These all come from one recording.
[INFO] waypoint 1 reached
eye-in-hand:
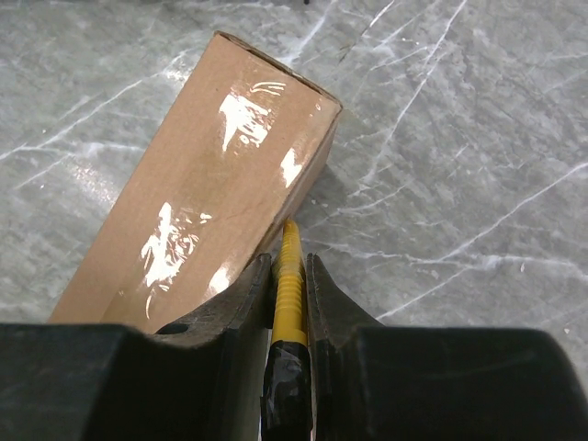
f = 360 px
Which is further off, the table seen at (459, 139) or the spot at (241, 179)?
the table seen at (459, 139)
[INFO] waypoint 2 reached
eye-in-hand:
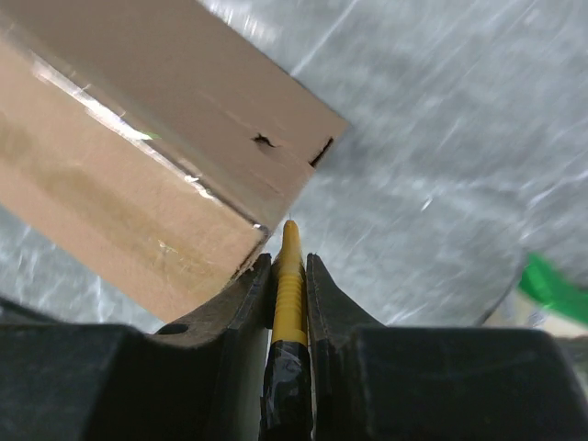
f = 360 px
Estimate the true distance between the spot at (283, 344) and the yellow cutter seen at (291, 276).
approx. 36 mm
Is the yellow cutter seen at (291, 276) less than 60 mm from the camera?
no
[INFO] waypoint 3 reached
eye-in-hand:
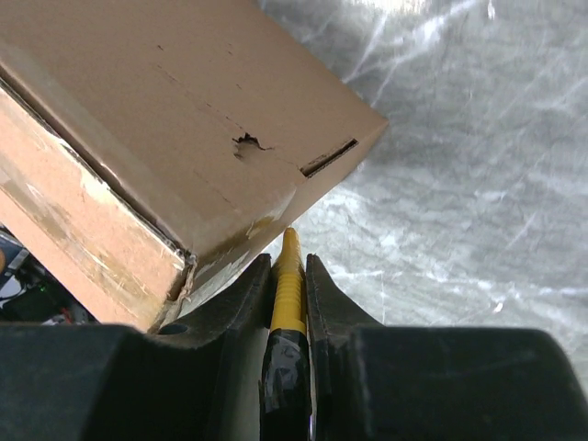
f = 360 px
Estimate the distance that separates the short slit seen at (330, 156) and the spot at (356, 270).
approx. 160 mm
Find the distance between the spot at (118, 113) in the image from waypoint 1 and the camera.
approx. 325 mm
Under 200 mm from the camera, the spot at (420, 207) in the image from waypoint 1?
no
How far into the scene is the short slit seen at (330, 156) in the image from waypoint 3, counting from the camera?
approx. 156 mm
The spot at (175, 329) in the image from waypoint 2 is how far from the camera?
approx. 74 mm
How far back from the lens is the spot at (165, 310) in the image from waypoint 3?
approx. 113 mm
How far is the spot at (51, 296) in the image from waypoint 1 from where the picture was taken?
approx. 333 mm
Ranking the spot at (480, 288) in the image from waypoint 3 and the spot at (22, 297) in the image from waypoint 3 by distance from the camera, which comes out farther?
the spot at (22, 297) in the image from waypoint 3
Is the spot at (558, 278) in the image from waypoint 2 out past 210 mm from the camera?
yes
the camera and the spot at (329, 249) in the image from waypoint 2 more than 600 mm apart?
no
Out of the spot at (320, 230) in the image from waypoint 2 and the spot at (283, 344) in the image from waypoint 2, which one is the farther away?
the spot at (320, 230) in the image from waypoint 2
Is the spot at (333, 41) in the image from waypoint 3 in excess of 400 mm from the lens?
no
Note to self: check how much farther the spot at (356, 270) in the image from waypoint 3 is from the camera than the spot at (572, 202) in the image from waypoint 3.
approx. 93 mm
